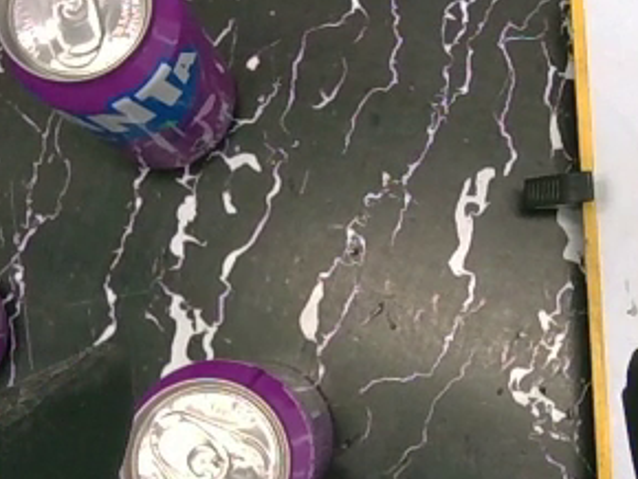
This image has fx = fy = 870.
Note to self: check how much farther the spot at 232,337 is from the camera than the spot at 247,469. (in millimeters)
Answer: 122 millimetres
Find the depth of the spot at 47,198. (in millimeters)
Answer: 420 millimetres
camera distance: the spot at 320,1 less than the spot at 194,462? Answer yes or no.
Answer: no
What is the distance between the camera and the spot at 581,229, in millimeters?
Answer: 388 millimetres
